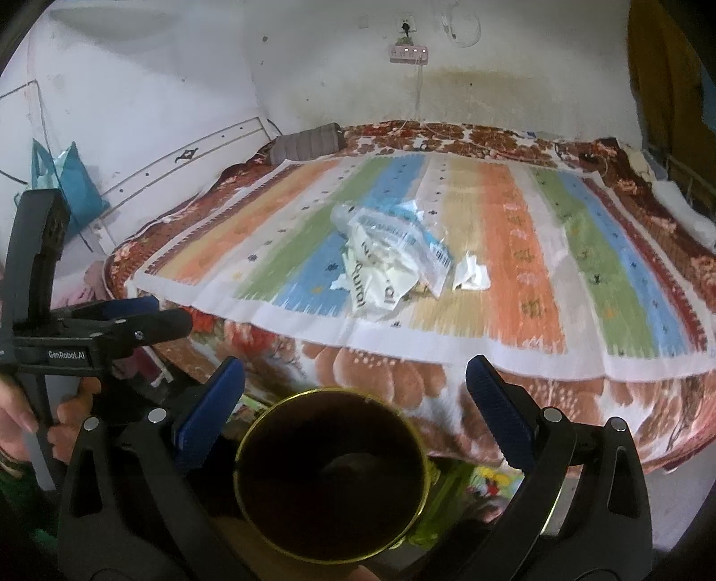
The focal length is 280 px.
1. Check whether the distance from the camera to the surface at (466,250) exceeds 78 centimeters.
No
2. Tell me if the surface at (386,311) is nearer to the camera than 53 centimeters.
Yes
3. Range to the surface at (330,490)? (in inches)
Approx. 16.9 inches
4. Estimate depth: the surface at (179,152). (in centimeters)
Approx. 102.0 centimeters
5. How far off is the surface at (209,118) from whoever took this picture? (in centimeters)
Approx. 112.7 centimeters
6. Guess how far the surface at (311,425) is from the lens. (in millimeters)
Approx. 395 millimeters
